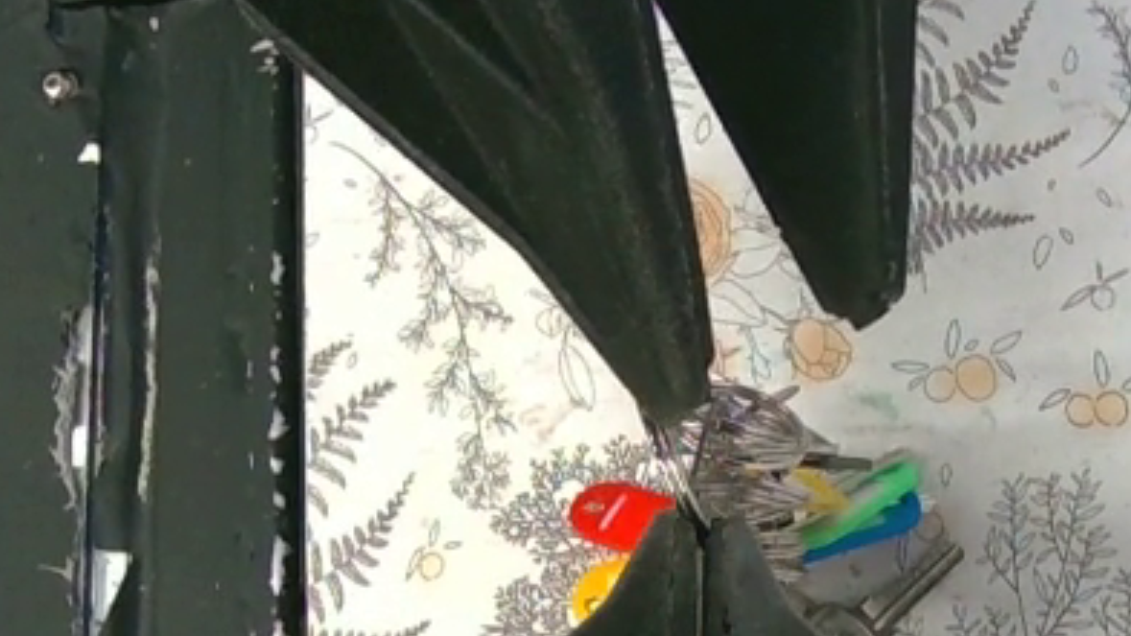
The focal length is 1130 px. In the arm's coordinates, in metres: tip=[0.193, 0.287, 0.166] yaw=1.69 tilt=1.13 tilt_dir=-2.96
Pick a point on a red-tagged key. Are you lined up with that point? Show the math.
Red-tagged key: pixel (614, 516)
Where the gripper would land if it went straight down: (795, 619)
Error right in the picture ≈ -0.048 m
Error up in the picture ≈ 0.028 m
Picture right, in the arm's axes = (cos(yaw), sin(yaw)) = (cos(1.69), sin(1.69)) = (-0.119, 0.993)
Picture up, in the arm's axes = (-sin(yaw), cos(yaw)) = (-0.993, -0.119)
Move = error right × picture right + error up × picture up = -0.048 × (-0.119, 0.993) + 0.028 × (-0.993, -0.119) = (-0.022, -0.051) m
Goal = tip + move = (0.193, 0.287) + (-0.022, -0.051) = (0.171, 0.236) m
Distance to move = √((-0.022)² + (-0.051)²) = 0.056 m
Lined up (within 0.02 m)? 0.056 ≥ 0.02, so no
